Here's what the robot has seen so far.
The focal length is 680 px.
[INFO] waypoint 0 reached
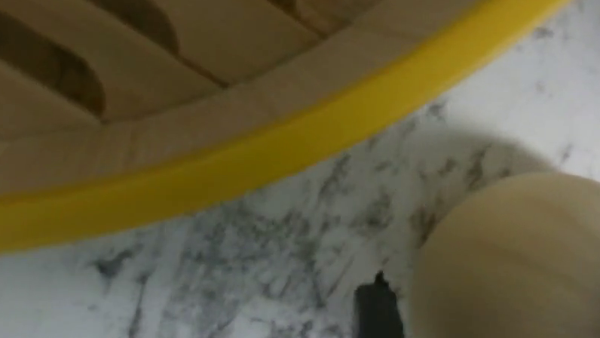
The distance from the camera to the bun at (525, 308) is 117 millimeters.
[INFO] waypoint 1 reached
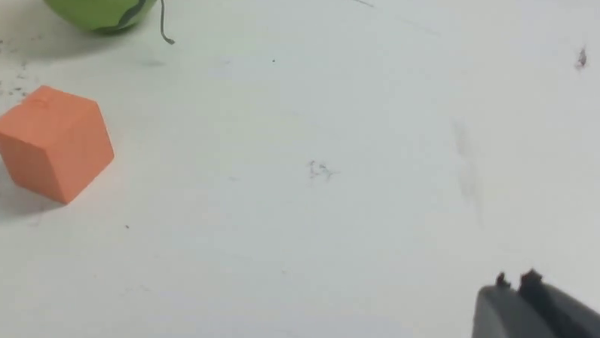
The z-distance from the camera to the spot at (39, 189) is 310 millimeters.
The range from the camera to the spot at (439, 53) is 374 millimeters.
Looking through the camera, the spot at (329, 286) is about 269 millimeters away.
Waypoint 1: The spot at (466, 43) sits 378 millimeters from the camera.
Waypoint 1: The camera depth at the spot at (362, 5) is 414 millimeters.
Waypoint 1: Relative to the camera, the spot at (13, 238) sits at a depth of 296 millimeters.
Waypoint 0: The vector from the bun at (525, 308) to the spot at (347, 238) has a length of 39 millimeters.
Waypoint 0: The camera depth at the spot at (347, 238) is 143 millimeters.
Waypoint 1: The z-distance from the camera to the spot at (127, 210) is 304 millimeters.
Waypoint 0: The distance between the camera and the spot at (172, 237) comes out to 136 millimeters.
